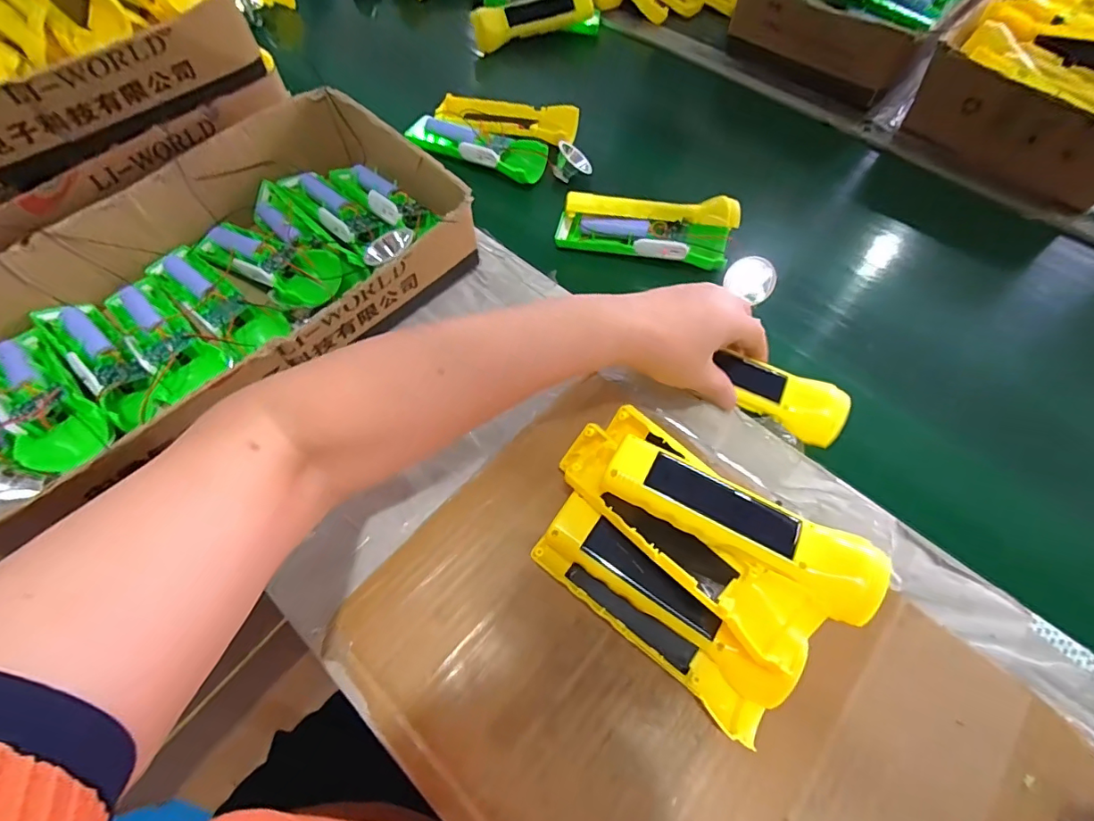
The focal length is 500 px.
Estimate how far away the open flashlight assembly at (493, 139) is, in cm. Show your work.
Endpoints: (409, 127), (571, 143)
Actual span ≈ 18.3 cm
Span in the image = √((571 − 409)² + (143 − 127)²) = 163 px
Depth = focal length × actual span ÷ span in the image = 500 × 18.3 ÷ 163 = 56.1 cm
